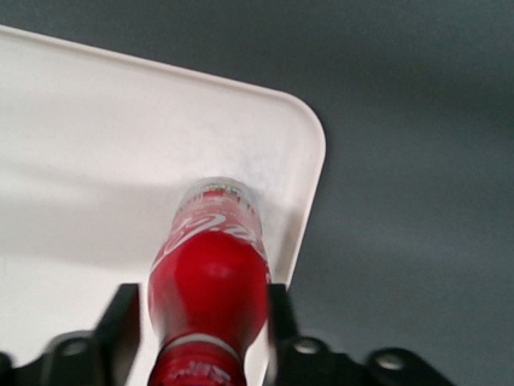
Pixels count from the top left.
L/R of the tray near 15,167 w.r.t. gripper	Left.
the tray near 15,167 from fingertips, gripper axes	Left by 12.6 cm, up by 2.3 cm, forward by 14.6 cm.
